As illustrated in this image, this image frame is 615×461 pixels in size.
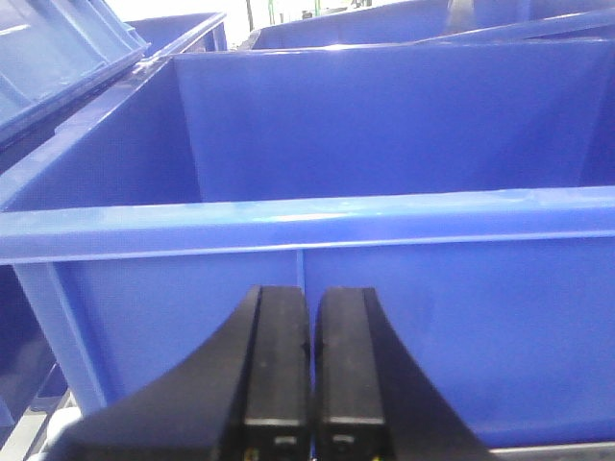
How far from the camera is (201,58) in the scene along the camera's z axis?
486mm

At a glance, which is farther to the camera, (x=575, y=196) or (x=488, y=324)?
(x=488, y=324)

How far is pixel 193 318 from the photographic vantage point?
0.214 meters

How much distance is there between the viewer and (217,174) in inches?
20.53

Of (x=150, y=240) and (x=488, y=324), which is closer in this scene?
(x=150, y=240)

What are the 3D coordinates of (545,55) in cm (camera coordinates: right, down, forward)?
(24.1, -14.9, 46.3)

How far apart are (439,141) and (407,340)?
1.034 ft

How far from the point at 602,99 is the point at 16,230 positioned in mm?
521

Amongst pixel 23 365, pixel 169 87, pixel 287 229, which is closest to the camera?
pixel 287 229

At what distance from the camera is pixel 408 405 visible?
3.06 inches

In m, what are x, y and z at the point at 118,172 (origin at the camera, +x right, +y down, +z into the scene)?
(-0.118, -0.025, 0.317)

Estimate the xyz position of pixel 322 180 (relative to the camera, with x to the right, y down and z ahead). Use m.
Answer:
(0.029, -0.032, 0.521)

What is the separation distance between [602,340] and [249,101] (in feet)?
1.209

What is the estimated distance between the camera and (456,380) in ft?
0.797

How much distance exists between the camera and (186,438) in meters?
0.061

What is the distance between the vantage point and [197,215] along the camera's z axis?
180mm

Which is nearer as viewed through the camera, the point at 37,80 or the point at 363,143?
the point at 37,80

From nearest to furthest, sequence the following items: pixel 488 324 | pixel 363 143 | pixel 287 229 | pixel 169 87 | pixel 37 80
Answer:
pixel 287 229, pixel 488 324, pixel 37 80, pixel 169 87, pixel 363 143

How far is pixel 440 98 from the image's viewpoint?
483 millimetres

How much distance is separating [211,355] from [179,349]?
5.86 inches

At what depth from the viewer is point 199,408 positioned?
0.071 metres

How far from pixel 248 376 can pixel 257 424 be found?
0.036 feet
